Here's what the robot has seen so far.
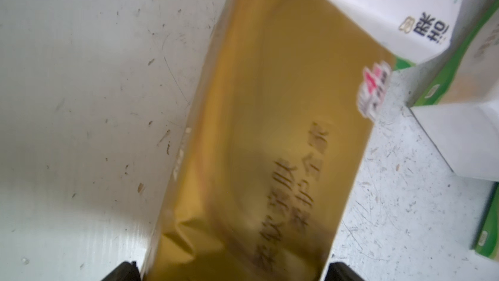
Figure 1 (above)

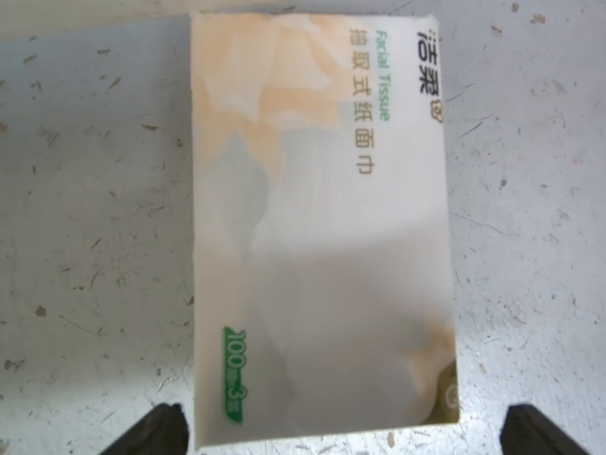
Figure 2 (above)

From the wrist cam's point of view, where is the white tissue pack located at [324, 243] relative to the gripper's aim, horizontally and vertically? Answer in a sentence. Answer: Lining up the fingers on the white tissue pack located at [324, 243] means moving them 0.007 m left and 0.037 m up.
